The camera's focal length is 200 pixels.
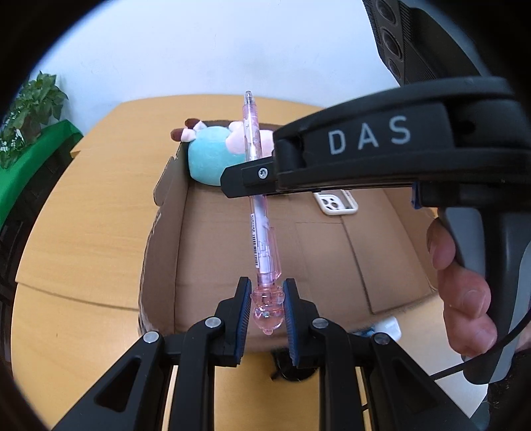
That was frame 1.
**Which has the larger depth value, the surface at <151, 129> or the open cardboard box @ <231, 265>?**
The surface at <151, 129>.

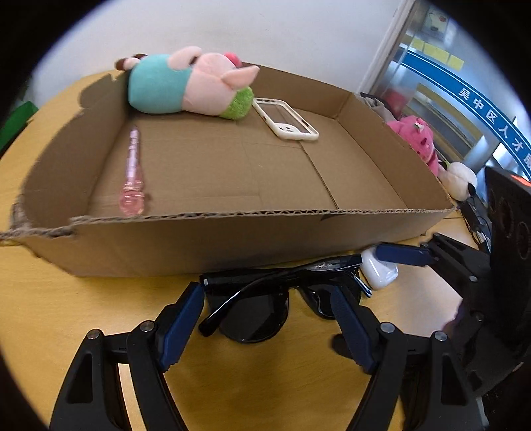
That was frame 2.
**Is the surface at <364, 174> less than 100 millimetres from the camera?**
No.

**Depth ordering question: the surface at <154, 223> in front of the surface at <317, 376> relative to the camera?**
Yes.

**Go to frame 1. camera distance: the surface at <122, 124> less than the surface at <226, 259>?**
No.

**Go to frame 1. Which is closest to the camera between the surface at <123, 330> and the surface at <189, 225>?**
The surface at <123, 330>.

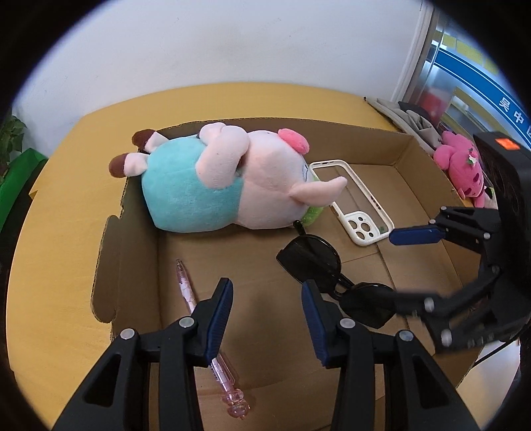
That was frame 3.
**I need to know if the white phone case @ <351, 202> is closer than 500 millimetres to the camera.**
Yes.

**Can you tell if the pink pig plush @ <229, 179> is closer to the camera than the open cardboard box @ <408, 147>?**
Yes.

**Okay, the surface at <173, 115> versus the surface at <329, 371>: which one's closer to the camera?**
The surface at <329, 371>.

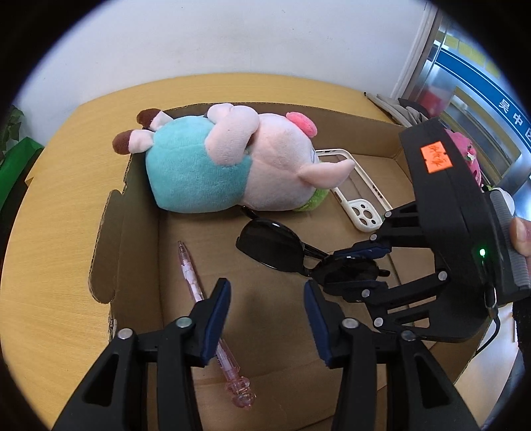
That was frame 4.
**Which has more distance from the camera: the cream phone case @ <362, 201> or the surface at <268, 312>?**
The cream phone case @ <362, 201>.

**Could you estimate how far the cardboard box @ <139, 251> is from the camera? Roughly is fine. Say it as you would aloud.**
One hundred thirty-six millimetres.

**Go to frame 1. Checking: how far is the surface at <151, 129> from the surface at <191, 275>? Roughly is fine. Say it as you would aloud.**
Four hundred forty-four millimetres.

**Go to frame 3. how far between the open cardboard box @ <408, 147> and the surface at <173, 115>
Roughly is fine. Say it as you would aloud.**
Five hundred four millimetres.

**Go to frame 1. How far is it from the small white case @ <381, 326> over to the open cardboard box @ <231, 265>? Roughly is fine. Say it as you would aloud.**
Two hundred twenty-one millimetres.

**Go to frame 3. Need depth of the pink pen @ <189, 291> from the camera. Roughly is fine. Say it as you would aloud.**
One hundred seventy-one millimetres.

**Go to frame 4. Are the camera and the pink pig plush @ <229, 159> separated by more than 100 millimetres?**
Yes.

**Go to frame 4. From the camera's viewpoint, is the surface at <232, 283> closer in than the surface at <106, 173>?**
Yes.

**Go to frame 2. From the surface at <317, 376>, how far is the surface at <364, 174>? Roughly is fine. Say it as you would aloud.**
Two hundred eighty-five millimetres.

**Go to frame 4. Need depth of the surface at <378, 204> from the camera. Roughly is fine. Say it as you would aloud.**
Two hundred fifty-eight millimetres.

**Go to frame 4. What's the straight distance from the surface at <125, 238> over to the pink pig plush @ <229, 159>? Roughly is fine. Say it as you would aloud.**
Ninety-six millimetres.

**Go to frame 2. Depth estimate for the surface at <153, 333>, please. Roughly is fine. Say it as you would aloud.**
Sixty-six millimetres.

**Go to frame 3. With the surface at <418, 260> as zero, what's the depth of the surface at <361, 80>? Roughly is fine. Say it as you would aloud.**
Three hundred sixty-four millimetres.

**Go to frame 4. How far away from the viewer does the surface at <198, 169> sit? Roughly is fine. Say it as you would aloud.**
One hundred forty-three millimetres.

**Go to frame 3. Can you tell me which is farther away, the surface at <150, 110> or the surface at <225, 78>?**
The surface at <225, 78>.

